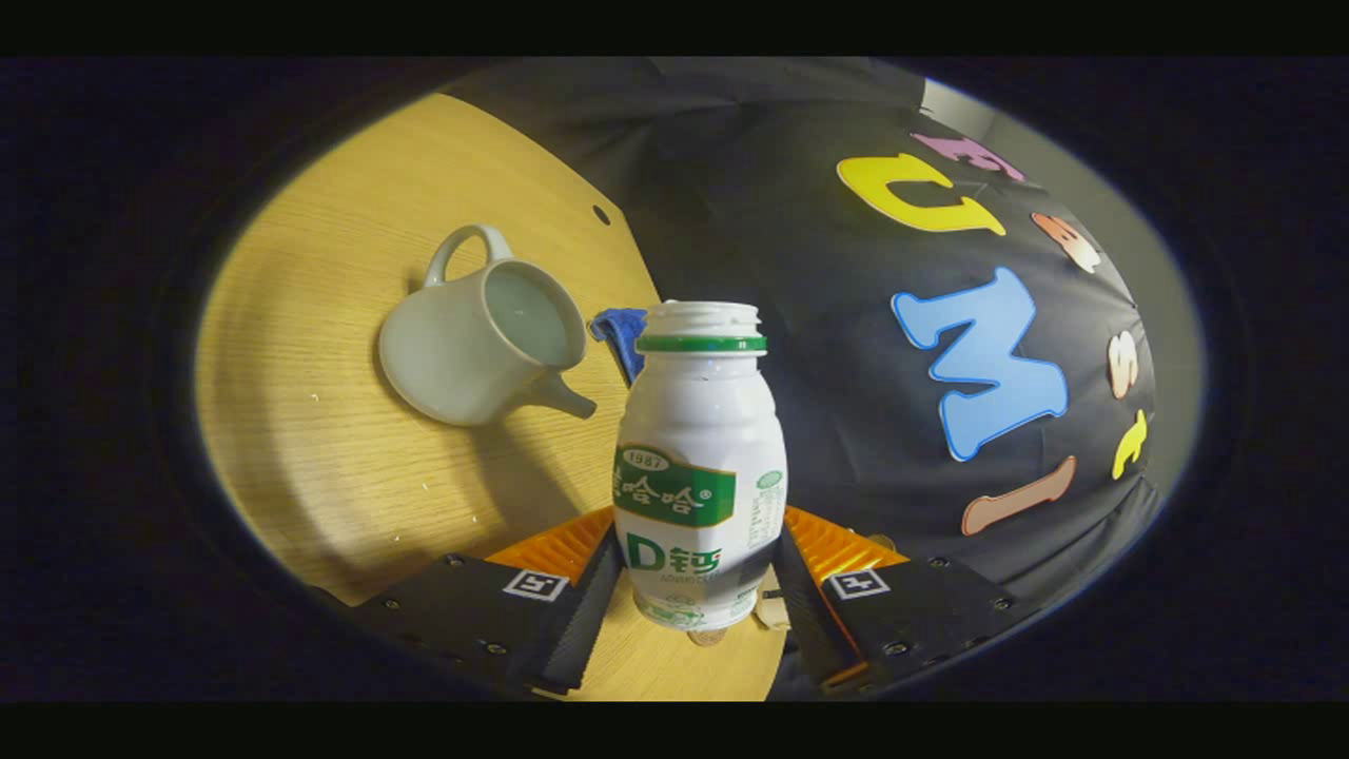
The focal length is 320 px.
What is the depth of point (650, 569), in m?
0.102
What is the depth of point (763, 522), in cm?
9.8
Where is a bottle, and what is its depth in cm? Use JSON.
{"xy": [700, 456], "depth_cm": 8.5}
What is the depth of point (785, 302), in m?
0.445
